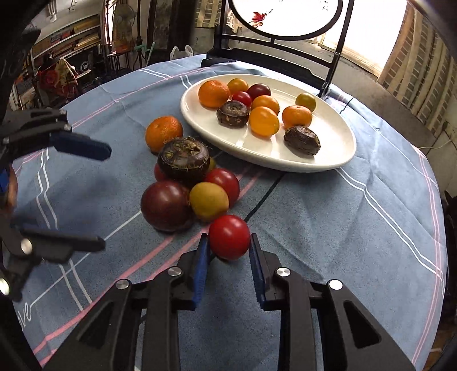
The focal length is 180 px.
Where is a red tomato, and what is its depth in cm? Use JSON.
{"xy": [229, 232], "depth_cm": 10.7}
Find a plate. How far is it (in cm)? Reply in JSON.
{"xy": [281, 160], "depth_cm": 14.4}
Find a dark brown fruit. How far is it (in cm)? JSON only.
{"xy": [299, 137], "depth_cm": 18.2}
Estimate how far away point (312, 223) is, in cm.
14.9
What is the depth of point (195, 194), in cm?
11.7
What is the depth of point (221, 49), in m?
0.408
